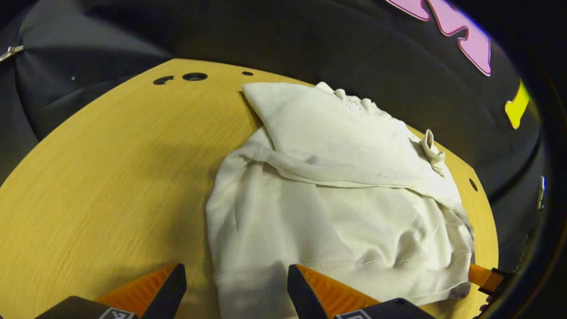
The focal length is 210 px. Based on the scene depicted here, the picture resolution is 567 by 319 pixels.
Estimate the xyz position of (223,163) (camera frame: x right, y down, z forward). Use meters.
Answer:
(-0.058, 0.004, 0.191)

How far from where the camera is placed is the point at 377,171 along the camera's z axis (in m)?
0.269

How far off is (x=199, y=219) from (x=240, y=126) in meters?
0.163

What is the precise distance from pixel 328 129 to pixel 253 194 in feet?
0.546

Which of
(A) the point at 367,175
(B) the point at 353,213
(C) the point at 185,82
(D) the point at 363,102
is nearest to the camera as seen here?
(B) the point at 353,213

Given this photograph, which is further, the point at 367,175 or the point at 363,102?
the point at 363,102

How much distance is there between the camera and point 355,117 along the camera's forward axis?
0.366 m

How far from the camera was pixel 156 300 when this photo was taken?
6.5cm

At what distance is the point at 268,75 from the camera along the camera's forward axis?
0.451m

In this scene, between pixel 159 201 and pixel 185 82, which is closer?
pixel 159 201

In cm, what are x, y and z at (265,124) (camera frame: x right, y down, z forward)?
(-2.2, -5.3, 26.3)

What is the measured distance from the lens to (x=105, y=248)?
4.28 inches

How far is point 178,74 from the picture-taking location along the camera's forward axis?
38.1cm

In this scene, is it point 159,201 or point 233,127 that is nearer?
point 159,201

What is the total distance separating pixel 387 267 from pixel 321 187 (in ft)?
0.408

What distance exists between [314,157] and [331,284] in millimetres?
164

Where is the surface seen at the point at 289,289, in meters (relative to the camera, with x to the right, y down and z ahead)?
(0.010, 0.106, 0.121)

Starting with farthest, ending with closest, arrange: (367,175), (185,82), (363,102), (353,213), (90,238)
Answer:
(363,102) > (185,82) > (367,175) > (353,213) > (90,238)

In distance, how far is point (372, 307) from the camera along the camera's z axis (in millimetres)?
65

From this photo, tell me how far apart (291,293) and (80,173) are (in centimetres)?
26.6

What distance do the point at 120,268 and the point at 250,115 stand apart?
27.8cm

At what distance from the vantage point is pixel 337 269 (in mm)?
152

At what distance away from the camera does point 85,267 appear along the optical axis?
0.283 feet
